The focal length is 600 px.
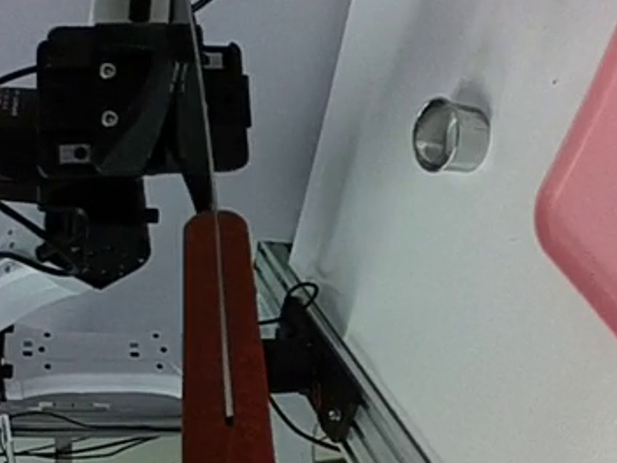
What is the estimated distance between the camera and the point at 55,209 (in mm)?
356

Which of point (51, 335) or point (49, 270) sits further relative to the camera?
point (51, 335)

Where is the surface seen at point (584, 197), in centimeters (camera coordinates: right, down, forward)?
(18.4, -2.0, 37.3)

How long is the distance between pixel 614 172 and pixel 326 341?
15.36 inches

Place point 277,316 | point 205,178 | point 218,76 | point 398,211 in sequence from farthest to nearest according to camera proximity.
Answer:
point 277,316, point 398,211, point 218,76, point 205,178

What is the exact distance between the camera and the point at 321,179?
2.384ft

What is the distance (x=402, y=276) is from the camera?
0.566 meters

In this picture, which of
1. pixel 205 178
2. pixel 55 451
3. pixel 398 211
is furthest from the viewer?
pixel 55 451

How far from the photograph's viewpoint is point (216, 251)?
0.416 ft

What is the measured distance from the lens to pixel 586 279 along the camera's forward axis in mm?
366

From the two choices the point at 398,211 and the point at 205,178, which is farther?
the point at 398,211

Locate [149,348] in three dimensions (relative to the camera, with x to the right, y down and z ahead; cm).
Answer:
(-15.4, 11.6, 57.3)

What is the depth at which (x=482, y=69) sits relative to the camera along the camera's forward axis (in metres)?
0.469

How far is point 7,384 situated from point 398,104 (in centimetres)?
45.8

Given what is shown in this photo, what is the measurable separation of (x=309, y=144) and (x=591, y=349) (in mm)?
478

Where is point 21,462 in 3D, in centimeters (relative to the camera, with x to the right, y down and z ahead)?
(-43.4, 36.5, 81.8)

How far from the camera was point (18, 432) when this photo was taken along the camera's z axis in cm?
77.0

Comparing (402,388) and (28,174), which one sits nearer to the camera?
(28,174)

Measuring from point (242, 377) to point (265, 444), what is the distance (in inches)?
0.55

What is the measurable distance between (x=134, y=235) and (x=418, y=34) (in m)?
0.340

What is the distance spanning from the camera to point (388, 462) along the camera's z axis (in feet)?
1.780

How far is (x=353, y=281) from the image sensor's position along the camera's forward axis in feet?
2.127

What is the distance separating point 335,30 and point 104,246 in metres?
0.449
